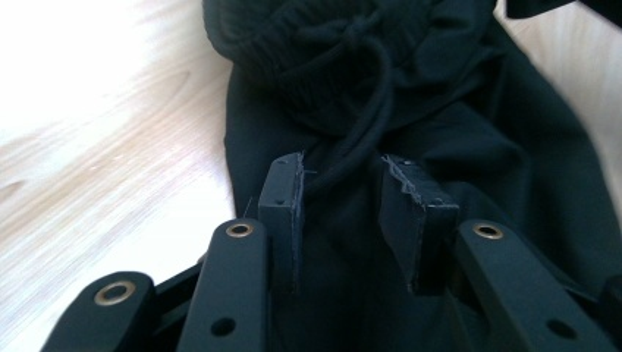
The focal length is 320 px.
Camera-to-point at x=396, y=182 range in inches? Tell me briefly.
Around 3.8 in.
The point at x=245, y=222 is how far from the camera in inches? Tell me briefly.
Close to 3.0 in.
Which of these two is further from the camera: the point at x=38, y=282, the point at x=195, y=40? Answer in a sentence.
The point at x=195, y=40 is more distant.
